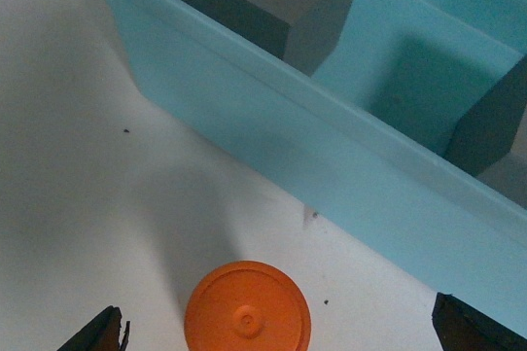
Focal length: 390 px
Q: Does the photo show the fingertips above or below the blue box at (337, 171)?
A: below
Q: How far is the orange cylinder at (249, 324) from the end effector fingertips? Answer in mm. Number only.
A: 40
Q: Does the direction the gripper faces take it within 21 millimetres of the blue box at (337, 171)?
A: no
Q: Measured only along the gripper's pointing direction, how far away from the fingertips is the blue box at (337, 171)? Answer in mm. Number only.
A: 104
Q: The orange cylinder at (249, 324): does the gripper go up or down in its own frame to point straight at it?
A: down
